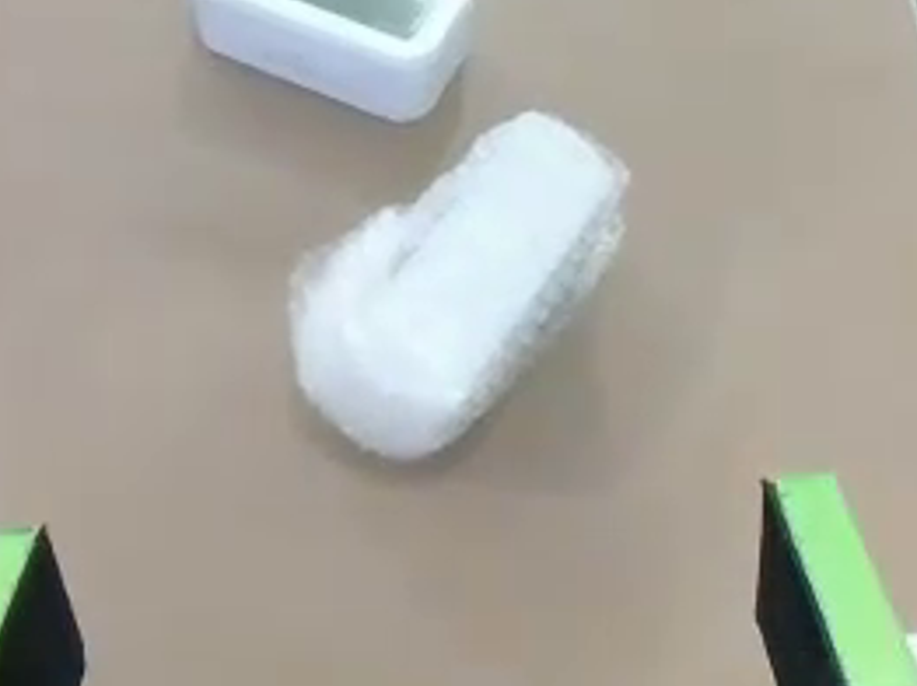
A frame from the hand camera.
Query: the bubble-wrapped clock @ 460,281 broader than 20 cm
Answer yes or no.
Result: No.
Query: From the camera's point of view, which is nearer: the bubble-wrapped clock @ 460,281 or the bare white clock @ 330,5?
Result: The bubble-wrapped clock.
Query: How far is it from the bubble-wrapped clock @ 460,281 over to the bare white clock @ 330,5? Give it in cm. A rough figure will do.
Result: 19 cm.
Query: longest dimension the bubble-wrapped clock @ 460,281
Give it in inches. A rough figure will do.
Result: 6 in.
